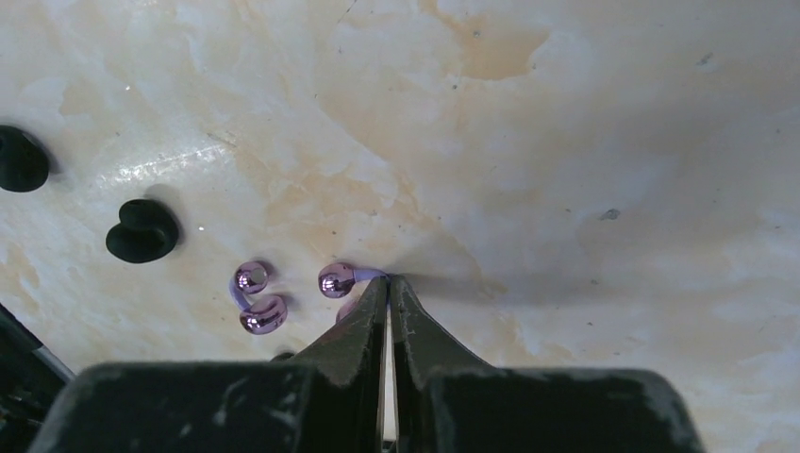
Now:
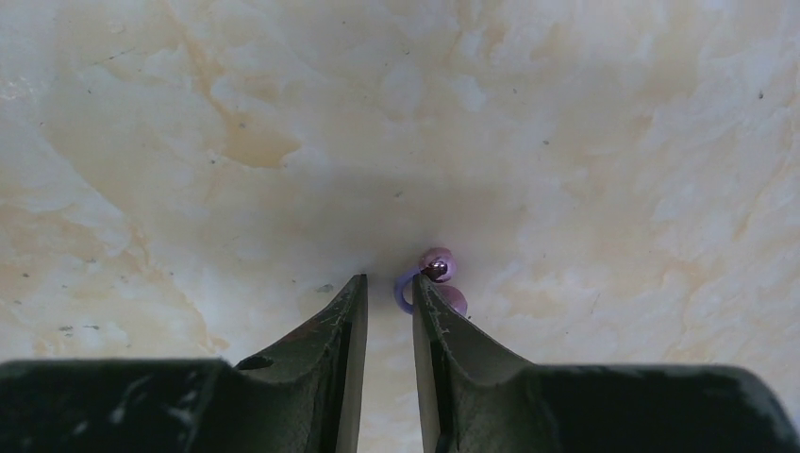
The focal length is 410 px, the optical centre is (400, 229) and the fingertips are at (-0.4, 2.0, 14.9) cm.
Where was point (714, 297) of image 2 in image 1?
out of view
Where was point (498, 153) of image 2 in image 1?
out of view
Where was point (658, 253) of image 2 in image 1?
out of view
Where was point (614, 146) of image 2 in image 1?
out of view
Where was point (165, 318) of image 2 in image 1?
[442, 265]
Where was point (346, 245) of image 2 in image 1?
[631, 153]
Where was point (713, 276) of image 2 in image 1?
out of view
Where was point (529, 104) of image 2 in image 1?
out of view
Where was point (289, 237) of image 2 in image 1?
[553, 156]
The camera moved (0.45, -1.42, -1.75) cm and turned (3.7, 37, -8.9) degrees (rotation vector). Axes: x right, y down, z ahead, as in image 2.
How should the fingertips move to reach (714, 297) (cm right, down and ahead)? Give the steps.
In image 1: out of view, so can't triangulate
Depth by eye ≈ 21.6 cm
Right of the camera ≈ 16.8 cm
Down from the camera ≈ 3.7 cm
From the fingertips = (right, down, depth) - fingertips = (16.8, 3.7, 21.6) - (-0.4, 2.0, 14.9) = (17.2, 1.7, 6.7) cm
Between the fingers? no
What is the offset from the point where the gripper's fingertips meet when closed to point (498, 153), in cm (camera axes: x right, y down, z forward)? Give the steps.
In image 1: out of view, so can't triangulate
Depth by eye ≈ 13.8 cm
Right of the camera = (x - centre x) × depth / focal length = (498 - 400) × 13.8 / 410 = 3.3 cm
Down from the camera = (y - centre y) × depth / focal length = (153 - 229) × 13.8 / 410 = -2.6 cm
From the fingertips = (right, down, depth) - fingertips = (3.3, -2.6, 13.8) - (-0.4, 2.0, 14.9) = (3.7, -4.6, -1.1) cm
Between the fingers? no
